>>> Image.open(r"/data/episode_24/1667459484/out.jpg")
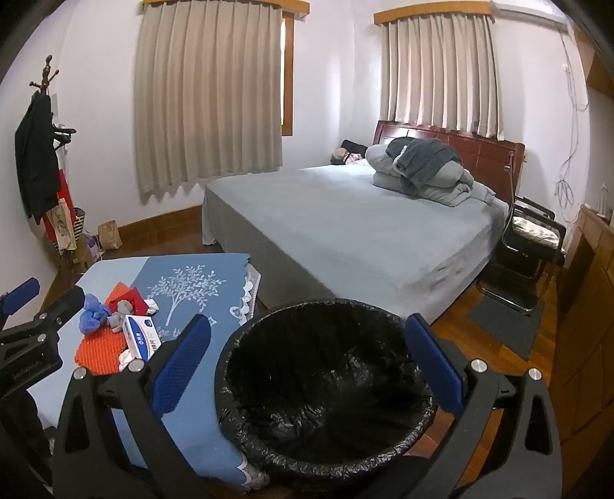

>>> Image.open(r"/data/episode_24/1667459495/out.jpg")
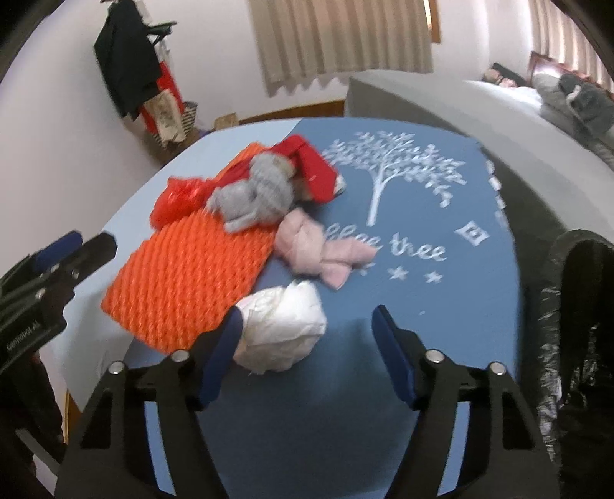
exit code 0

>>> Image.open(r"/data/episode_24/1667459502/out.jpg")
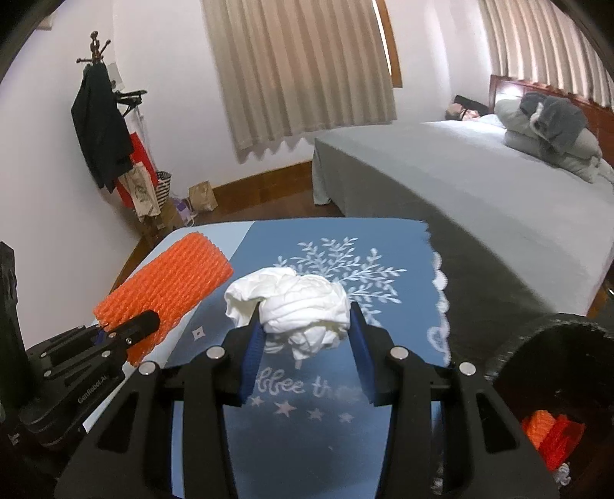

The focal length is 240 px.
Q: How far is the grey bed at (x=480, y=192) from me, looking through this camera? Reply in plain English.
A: It's 20.2 in away.
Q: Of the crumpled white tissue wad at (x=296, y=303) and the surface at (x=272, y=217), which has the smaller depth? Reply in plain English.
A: The crumpled white tissue wad at (x=296, y=303) is closer to the camera.
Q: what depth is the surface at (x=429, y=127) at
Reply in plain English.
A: Somewhere near 52.1 in.
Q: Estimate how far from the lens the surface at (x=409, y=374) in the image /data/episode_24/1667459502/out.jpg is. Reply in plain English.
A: Roughly 2.4 in.
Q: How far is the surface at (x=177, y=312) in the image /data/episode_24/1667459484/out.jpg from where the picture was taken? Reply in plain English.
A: Depth: 17.0 in.
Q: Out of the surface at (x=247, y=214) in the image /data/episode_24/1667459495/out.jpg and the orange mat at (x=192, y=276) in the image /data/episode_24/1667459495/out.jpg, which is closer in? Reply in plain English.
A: Looks like the orange mat at (x=192, y=276) in the image /data/episode_24/1667459495/out.jpg.
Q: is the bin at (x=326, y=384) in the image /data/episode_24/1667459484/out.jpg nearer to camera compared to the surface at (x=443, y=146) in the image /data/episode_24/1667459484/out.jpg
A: yes
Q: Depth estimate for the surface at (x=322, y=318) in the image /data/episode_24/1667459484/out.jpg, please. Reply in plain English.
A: Looks like 17.5 in.
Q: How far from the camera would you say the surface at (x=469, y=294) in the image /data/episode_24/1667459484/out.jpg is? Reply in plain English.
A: Estimated at 47.5 in.
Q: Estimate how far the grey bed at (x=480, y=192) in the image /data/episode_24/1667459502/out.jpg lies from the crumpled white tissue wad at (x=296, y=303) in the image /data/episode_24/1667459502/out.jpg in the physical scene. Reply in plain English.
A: Looks like 26.0 in.
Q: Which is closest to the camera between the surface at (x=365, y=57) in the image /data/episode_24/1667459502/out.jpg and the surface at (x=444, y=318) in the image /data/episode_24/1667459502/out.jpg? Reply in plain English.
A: It looks like the surface at (x=444, y=318) in the image /data/episode_24/1667459502/out.jpg is nearer.
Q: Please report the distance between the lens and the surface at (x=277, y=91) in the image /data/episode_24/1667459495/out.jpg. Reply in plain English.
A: 66.9 in.
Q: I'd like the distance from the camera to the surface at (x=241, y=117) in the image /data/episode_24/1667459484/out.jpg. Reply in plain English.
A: Depth: 78.9 in.
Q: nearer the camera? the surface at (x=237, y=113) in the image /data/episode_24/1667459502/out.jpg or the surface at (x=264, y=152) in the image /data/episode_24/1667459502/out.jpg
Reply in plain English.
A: That's the surface at (x=237, y=113) in the image /data/episode_24/1667459502/out.jpg.
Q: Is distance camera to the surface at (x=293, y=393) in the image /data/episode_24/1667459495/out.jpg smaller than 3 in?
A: no
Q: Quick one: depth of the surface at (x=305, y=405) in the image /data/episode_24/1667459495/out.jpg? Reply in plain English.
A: Close to 4.5 in.
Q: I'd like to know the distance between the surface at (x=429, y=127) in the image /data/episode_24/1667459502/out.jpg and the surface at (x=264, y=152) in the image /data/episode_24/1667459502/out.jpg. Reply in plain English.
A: About 54.9 in.
